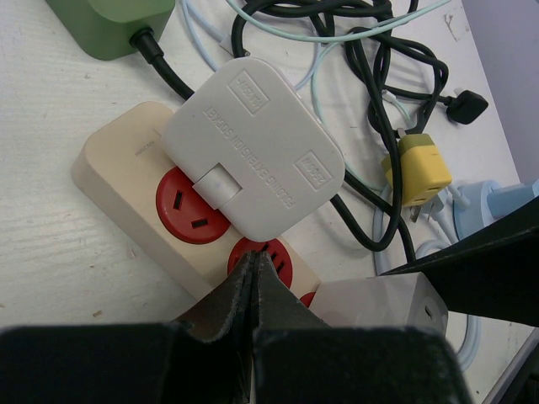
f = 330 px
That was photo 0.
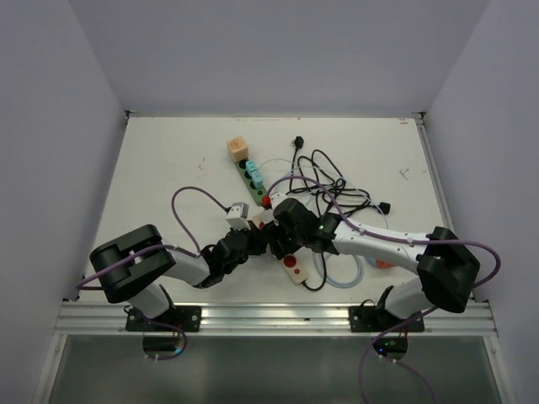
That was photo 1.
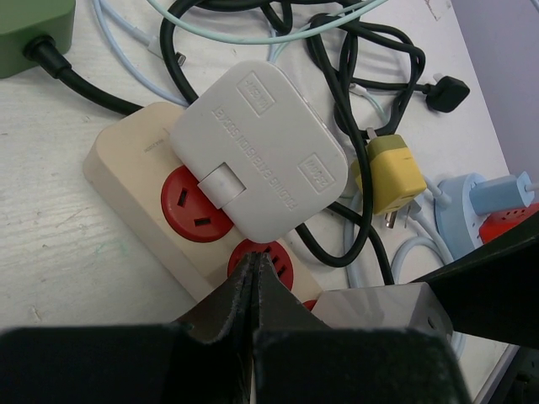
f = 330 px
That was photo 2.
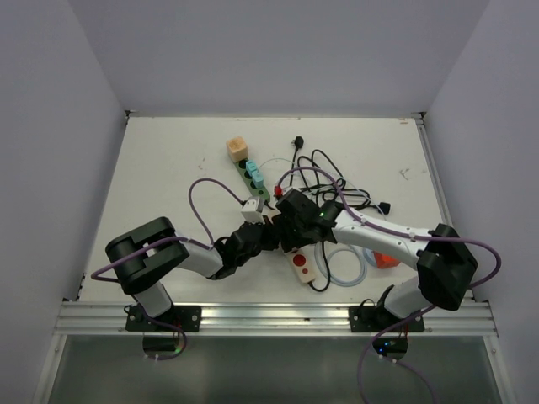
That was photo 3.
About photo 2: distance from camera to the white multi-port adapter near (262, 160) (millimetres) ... 131
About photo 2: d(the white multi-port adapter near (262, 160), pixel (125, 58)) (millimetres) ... 100
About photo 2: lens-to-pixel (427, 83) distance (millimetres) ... 379
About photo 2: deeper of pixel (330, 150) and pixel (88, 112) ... pixel (88, 112)
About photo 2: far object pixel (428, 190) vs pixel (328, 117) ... pixel (428, 190)
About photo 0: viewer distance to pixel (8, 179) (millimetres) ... 129
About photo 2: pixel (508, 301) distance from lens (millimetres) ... 119
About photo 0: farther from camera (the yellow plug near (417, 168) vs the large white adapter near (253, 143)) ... yellow plug
